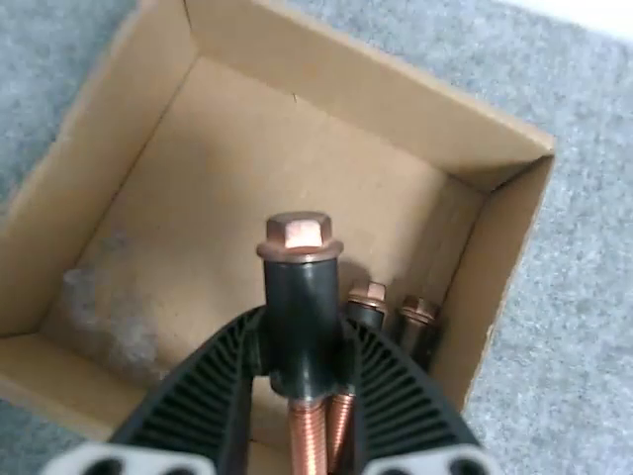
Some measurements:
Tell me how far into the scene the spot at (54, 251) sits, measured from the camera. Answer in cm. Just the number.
16.7

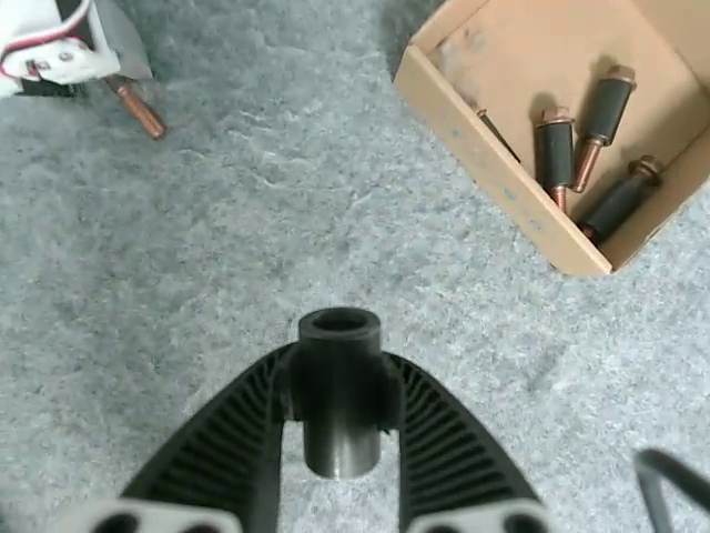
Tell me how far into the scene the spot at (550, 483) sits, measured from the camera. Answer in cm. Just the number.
30.0

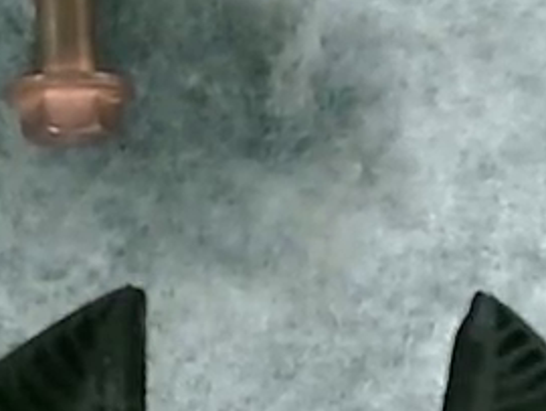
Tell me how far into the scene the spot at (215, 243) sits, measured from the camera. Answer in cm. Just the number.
15.5

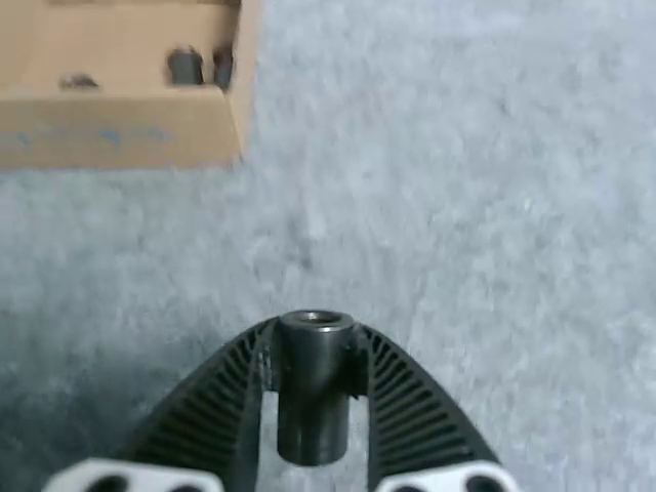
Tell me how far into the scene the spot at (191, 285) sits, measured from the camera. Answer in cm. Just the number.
21.6

